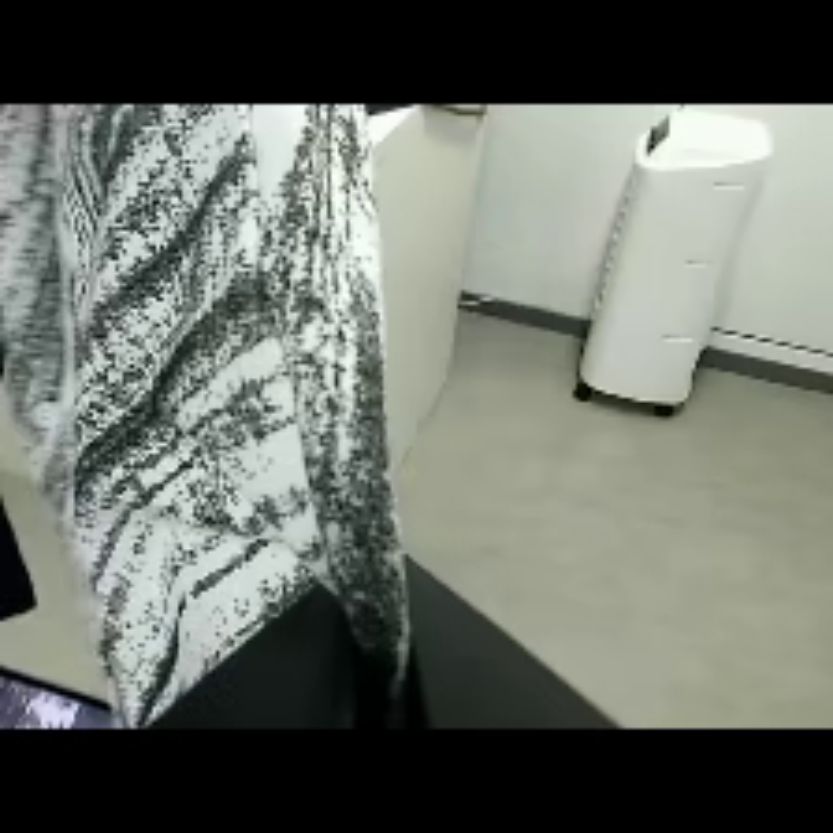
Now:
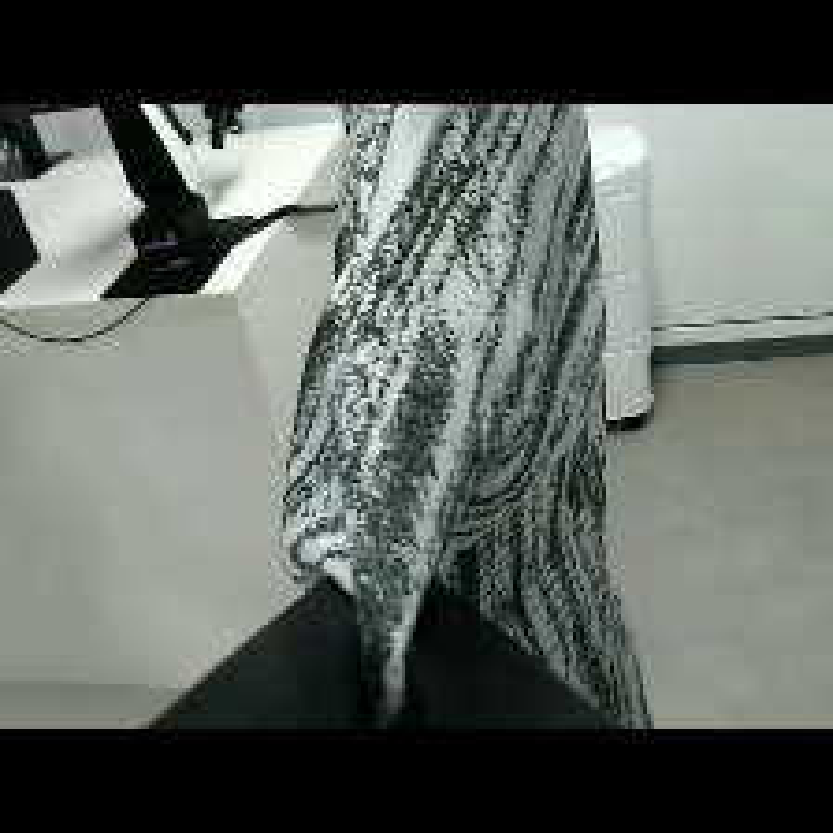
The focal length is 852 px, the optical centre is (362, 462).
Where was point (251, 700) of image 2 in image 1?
on the gripper
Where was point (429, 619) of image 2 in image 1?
on the gripper
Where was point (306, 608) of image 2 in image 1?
on the gripper
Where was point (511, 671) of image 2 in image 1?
on the gripper
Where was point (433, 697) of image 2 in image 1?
on the gripper
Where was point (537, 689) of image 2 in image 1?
on the gripper
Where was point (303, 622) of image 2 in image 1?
on the gripper
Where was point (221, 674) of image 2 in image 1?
on the gripper
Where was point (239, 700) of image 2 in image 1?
on the gripper
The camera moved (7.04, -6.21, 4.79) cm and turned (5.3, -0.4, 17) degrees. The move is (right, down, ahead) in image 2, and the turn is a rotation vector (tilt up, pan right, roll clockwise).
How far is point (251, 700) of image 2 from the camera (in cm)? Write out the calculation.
Match in image 1: it moves with the camera, so can't triangulate
Depth: about 10.0 cm
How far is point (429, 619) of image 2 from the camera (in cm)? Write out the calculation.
Match in image 1: it moves with the camera, so can't triangulate
Depth: about 11.7 cm
